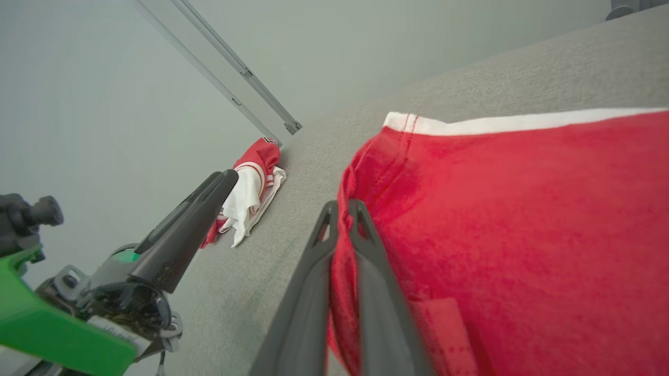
Determine the distance from the red cloth @ (502, 220) to the surface at (287, 199).
About 26.5 cm

Please report the distance between the lens and the red cloth @ (502, 220).
About 13.2 cm

How do the surface at (556, 185) and the surface at (43, 167) compare, which is closer to the camera?
The surface at (556, 185)

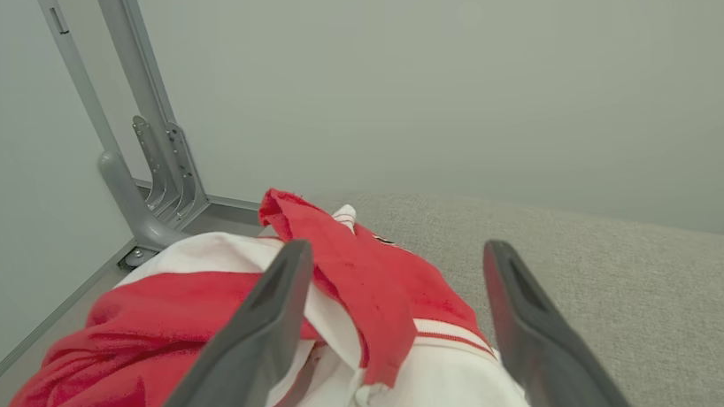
Determine the distance from the surface at (381, 172) to the surface at (139, 307).
About 58.1 cm

Please report the distance between the lens and the surface at (250, 185).
About 86.9 cm

How do the surface at (262, 19) and the surface at (357, 302) compare, which is closer to the camera?
The surface at (357, 302)

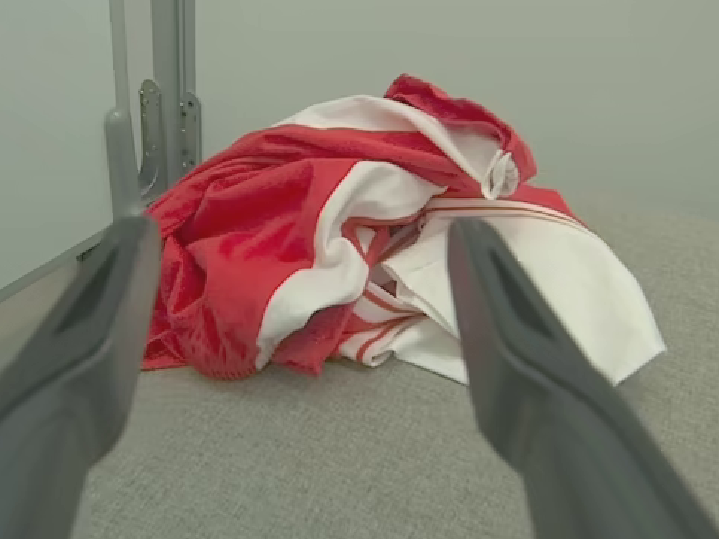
Determine the distance from the surface at (561, 361) to the surface at (441, 353).
About 27.8 cm

Please report the distance between the lens and the surface at (350, 291).
About 31.5 cm

How do the surface at (423, 380) and the surface at (561, 361) compare, which is closer to the camera?
The surface at (561, 361)

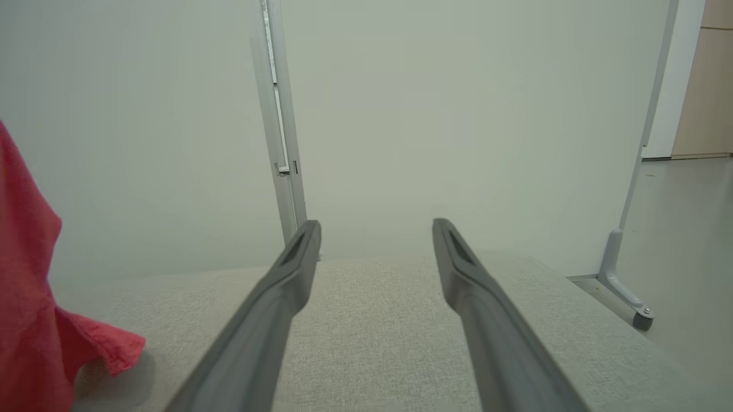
Determine the distance from the surface at (194, 300) to the surface at (130, 379).
About 13.4 cm

Please report the distance between the lens and the surface at (586, 175).
About 78.7 cm

How do the surface at (194, 300) and the surface at (596, 201) compare, which is closer to the camera?
The surface at (194, 300)

